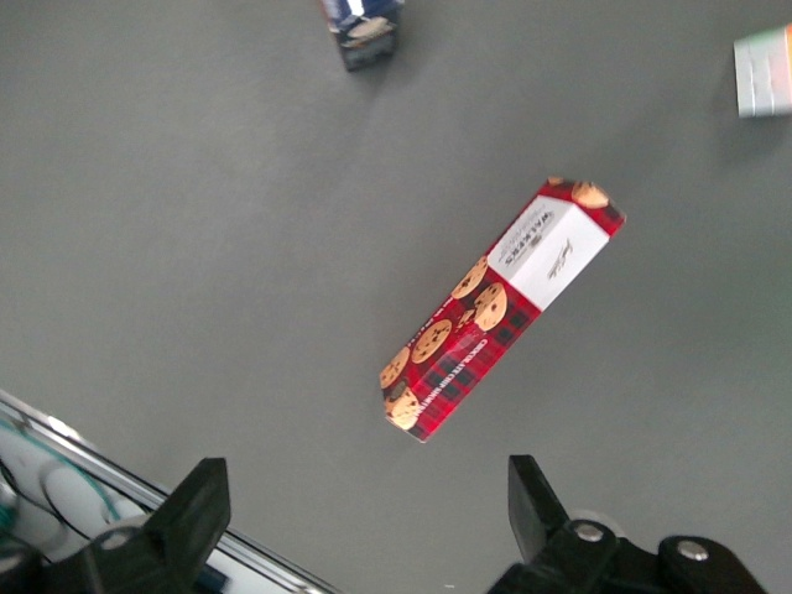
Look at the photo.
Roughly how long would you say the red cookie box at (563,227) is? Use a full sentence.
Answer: At full length, the red cookie box at (563,227) measures close to 23.6 centimeters.
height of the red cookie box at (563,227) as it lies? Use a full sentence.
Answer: As it sits, the red cookie box at (563,227) is 9.0 centimeters tall.
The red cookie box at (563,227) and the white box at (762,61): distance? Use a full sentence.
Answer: Going straight from the red cookie box at (563,227) to the white box at (762,61) covers 22.2 centimeters.
